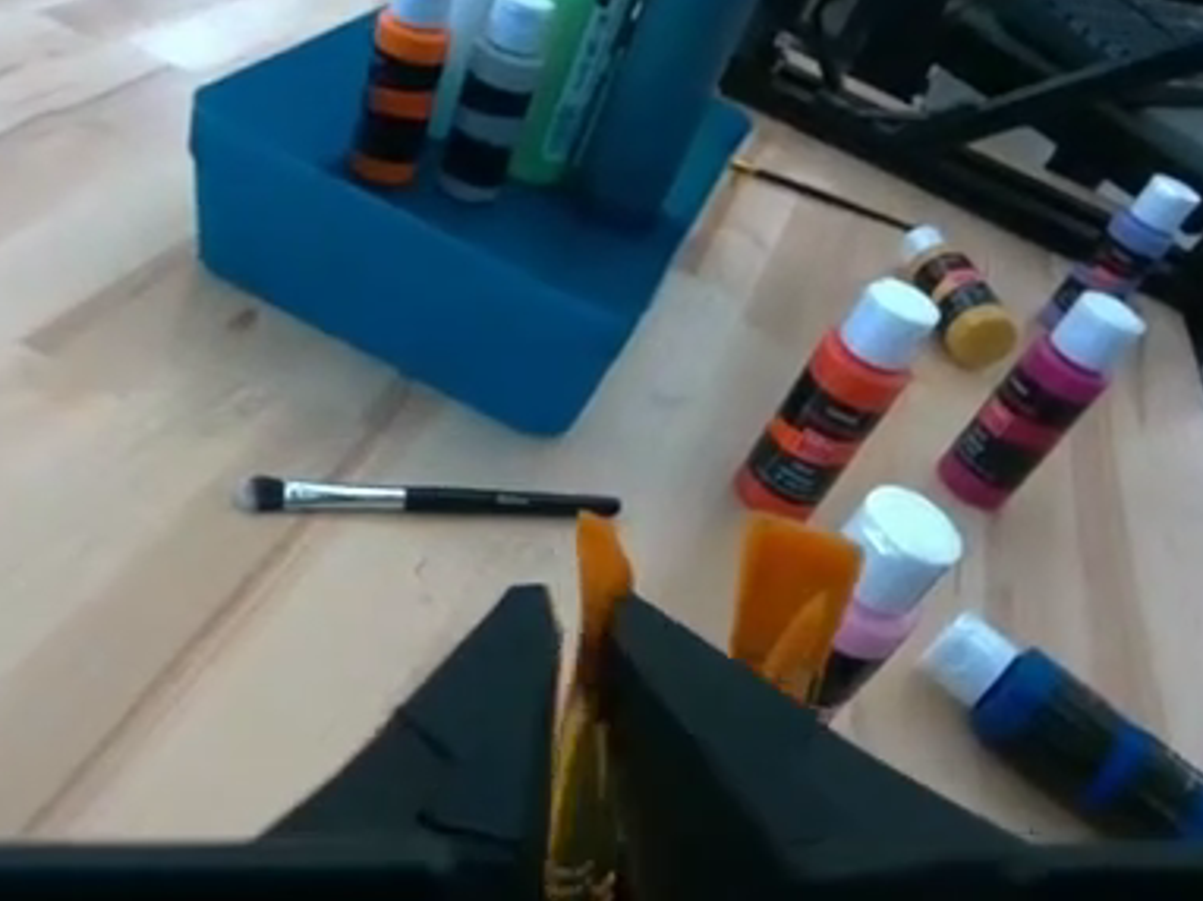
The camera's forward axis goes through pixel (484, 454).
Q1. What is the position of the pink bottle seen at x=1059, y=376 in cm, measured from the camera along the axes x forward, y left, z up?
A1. 40.8, -23.2, 3.1

